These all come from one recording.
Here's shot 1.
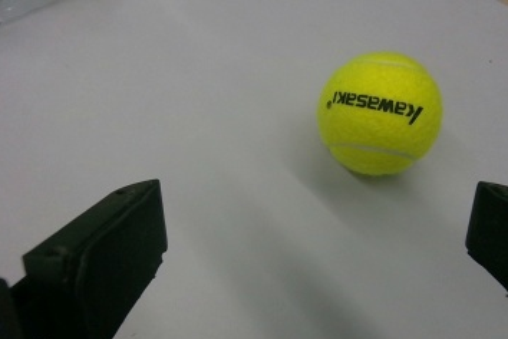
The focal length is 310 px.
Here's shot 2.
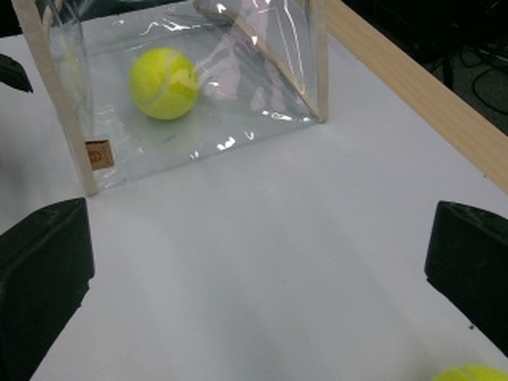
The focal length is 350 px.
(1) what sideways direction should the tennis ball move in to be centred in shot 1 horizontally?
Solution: left
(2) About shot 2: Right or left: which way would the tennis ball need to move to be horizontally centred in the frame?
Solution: right
